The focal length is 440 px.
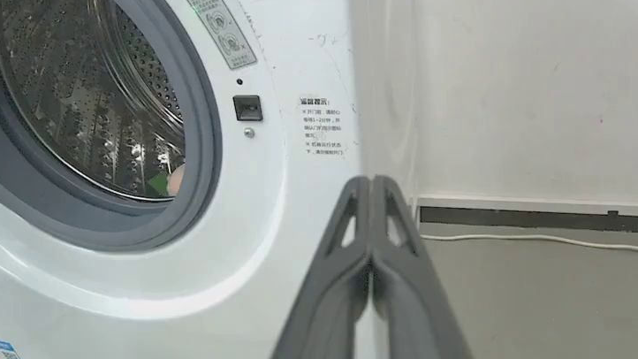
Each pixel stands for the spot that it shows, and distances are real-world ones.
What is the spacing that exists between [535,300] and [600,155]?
310 millimetres

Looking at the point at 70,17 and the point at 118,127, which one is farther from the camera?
the point at 118,127

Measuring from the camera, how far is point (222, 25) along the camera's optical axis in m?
0.33

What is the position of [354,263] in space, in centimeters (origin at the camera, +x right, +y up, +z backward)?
(0.7, -1.6, -8.2)

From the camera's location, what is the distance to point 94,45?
0.63m

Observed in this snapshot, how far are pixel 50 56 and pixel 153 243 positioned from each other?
0.30 m

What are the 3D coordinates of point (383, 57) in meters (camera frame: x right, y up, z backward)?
(0.058, 0.112, -0.390)

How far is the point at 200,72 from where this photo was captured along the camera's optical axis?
363mm

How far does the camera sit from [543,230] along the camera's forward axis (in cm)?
88.3

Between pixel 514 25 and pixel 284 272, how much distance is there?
601 millimetres

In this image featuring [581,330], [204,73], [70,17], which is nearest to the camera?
[204,73]

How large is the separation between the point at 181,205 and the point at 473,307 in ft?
1.82

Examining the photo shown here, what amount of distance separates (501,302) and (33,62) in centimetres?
80.0

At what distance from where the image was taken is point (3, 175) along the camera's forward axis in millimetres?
517

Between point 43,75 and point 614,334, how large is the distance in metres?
0.92

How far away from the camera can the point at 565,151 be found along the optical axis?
802 millimetres

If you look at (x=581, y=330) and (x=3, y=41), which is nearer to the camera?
(x=3, y=41)

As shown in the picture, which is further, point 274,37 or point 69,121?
point 69,121

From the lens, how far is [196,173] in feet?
1.34

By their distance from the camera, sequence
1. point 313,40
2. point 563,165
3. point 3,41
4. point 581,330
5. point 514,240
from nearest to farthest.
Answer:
point 313,40, point 3,41, point 581,330, point 563,165, point 514,240

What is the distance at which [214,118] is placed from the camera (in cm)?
38.2

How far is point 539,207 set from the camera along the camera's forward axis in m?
0.87

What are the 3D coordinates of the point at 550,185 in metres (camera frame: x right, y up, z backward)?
(0.473, -0.012, -0.844)
